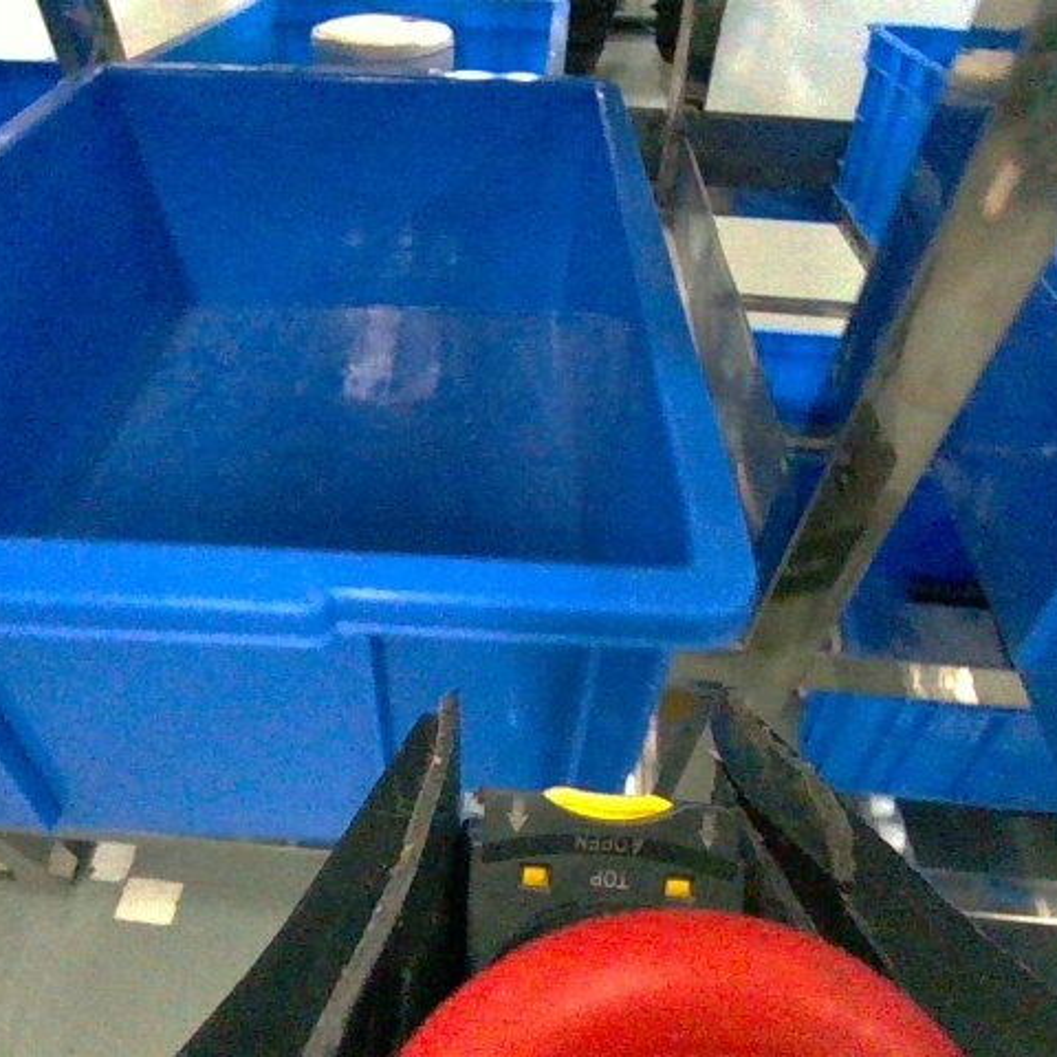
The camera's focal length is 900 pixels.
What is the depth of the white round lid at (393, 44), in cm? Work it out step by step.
Physical size ≈ 14.1 cm
Edge pixels: (313, 44), (454, 44)
Size in pixels = 454 - 313 = 141 px
Distance = focal length * physical size / size in pixels = 900 * 14.1 / 141 = 90.0 cm
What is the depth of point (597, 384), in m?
0.51
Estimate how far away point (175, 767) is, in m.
0.31
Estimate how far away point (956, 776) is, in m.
0.78
